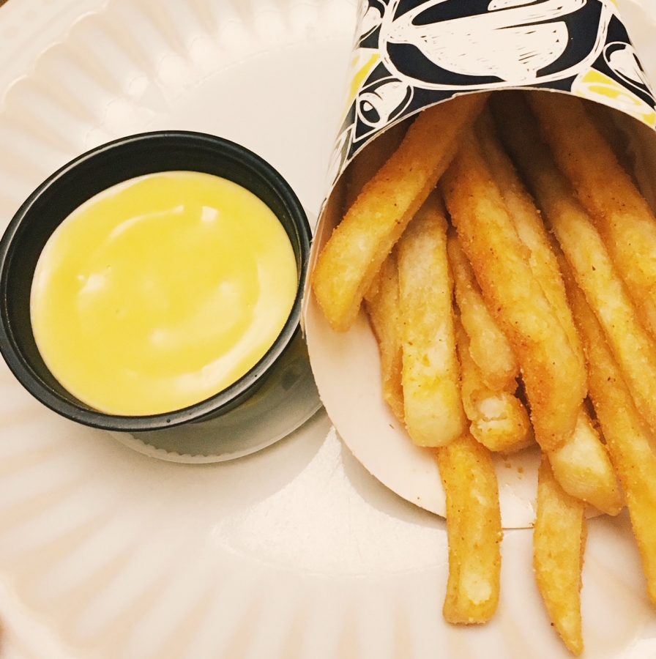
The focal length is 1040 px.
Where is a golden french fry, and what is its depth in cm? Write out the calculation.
Position in the image: (515, 296)
Endpoints: (463, 140), (570, 434)
Size in the image = √((570 - 463)² + (434 - 140)²) = 313 px
Real size ≈ 5.9 cm
Distance from the camera = focal length × real size / size in the image = 1040 × 5.9 / 313 = 19.6 cm
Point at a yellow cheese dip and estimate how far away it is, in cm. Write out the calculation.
Position in the image: (162, 292)
Endpoints: (42, 356), (283, 228)
Size in the image = √((283 - 42)² + (356 - 228)²) = 273 px
Real size ≈ 6.1 cm
Distance from the camera = focal length × real size / size in the image = 1040 × 6.1 / 273 = 23.2 cm
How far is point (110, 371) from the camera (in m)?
0.23
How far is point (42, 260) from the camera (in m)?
0.24
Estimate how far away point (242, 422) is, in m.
0.24
